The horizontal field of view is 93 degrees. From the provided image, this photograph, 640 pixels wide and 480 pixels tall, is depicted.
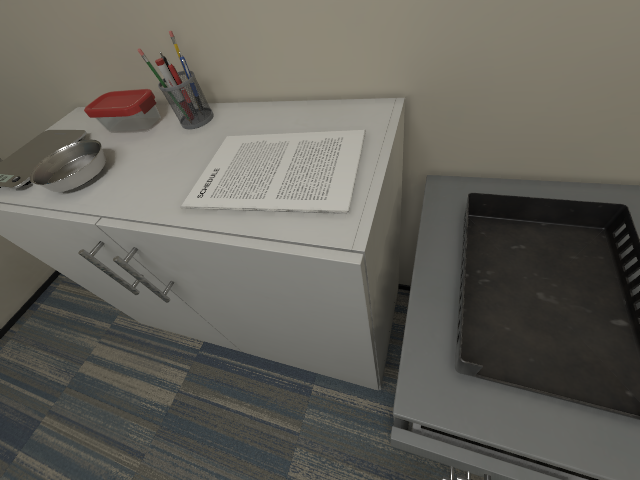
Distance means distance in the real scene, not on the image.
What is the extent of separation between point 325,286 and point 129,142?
24.31 inches

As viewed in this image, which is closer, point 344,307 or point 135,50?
point 344,307

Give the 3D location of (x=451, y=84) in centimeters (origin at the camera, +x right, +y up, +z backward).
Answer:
(25.4, 30.1, -58.2)

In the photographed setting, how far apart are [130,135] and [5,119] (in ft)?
2.669

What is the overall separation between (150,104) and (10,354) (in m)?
1.487

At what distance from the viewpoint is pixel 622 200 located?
60.9 centimetres

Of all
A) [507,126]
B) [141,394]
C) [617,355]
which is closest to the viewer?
[617,355]

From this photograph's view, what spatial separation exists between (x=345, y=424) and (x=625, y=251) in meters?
0.858

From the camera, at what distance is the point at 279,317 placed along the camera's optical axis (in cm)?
66.3

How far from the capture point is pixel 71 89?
0.896m

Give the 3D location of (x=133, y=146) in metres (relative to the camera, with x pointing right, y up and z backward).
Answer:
(-0.441, 0.221, -0.712)

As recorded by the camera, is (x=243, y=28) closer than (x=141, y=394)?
Yes

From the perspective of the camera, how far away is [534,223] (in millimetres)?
609

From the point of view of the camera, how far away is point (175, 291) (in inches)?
29.19

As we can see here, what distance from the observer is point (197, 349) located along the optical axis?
1.232 meters

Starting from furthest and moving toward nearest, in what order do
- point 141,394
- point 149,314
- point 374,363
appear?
point 141,394 → point 149,314 → point 374,363

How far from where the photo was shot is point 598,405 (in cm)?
40.6

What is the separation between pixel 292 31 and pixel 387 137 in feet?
0.941

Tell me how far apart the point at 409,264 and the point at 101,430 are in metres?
1.279

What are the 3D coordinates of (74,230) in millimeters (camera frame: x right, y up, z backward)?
(-499, 19, -611)

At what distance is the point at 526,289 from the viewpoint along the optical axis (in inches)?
20.82

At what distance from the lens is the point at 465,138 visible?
658 millimetres
